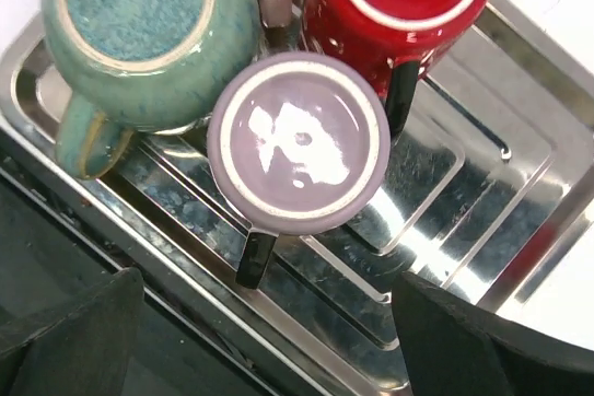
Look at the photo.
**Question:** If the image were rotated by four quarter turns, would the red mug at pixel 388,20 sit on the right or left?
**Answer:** Right

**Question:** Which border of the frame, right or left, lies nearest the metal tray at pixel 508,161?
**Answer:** Right

